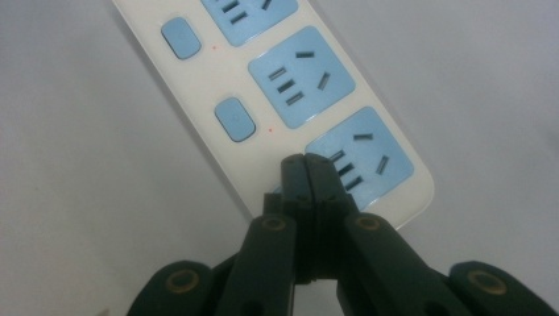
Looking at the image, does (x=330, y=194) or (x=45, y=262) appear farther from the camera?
(x=45, y=262)

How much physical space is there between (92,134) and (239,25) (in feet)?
0.30

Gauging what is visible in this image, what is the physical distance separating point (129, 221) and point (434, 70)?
0.18m

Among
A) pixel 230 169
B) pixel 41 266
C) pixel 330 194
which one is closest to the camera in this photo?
pixel 330 194

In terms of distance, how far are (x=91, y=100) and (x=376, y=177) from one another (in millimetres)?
144

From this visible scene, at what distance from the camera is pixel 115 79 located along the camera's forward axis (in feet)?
0.48

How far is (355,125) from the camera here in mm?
119

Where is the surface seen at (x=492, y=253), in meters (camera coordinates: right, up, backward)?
(0.109, -0.049, -0.145)

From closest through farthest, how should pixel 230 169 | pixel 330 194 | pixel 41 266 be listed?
pixel 330 194, pixel 230 169, pixel 41 266

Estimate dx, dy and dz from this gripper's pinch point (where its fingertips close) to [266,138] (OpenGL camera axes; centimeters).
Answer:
(-1.4, 1.4, -0.5)

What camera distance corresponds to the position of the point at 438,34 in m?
0.15

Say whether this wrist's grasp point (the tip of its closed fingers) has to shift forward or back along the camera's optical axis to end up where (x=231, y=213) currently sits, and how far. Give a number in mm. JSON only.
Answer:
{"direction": "forward", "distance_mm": 31}

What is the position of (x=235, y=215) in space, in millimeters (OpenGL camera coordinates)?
(-22, -29, -143)

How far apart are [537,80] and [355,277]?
166 mm

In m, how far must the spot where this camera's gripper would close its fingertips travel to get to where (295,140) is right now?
0.01

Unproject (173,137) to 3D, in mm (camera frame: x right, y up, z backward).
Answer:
(-54, 10, -146)

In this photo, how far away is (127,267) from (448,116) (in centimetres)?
18.1

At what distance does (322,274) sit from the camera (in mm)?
82

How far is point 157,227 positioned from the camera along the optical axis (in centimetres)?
14.1

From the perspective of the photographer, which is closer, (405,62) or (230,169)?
(230,169)

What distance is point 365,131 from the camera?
119mm

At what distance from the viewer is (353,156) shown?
11.8cm

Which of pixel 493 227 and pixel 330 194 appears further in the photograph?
pixel 493 227

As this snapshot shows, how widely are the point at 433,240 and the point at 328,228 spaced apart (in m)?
0.10

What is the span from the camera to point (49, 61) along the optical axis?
147mm

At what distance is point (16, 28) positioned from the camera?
0.486 ft

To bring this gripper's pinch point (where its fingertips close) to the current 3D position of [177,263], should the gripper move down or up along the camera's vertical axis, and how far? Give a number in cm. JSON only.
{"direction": "down", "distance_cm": 1.6}
